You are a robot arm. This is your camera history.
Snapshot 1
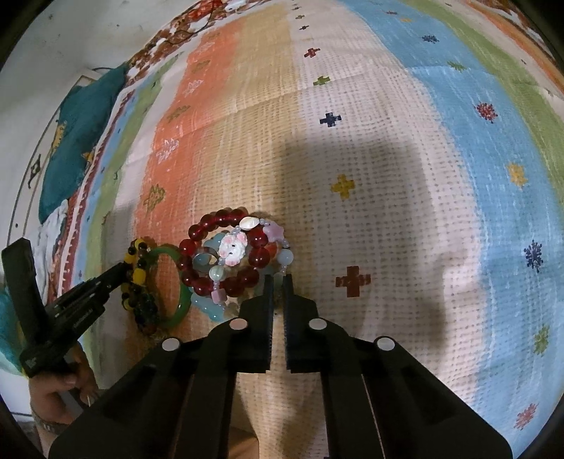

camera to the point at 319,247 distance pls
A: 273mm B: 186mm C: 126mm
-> C
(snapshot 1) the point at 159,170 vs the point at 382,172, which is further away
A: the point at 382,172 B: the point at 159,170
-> B
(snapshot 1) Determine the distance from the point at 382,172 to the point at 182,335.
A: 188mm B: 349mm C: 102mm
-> A
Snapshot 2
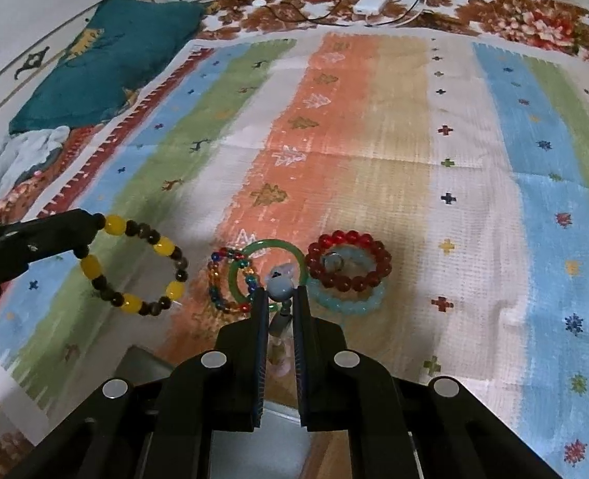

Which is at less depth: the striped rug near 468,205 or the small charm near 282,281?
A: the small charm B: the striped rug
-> A
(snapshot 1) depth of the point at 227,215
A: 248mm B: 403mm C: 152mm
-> C
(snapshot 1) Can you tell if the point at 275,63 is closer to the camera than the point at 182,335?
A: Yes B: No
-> B
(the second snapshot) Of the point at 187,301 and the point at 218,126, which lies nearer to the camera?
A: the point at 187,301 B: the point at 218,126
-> A
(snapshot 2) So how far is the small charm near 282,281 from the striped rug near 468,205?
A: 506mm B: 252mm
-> B
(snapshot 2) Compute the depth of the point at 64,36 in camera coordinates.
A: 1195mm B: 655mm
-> B
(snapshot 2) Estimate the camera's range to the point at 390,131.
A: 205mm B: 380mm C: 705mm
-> B
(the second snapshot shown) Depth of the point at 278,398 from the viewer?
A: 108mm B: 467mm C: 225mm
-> C
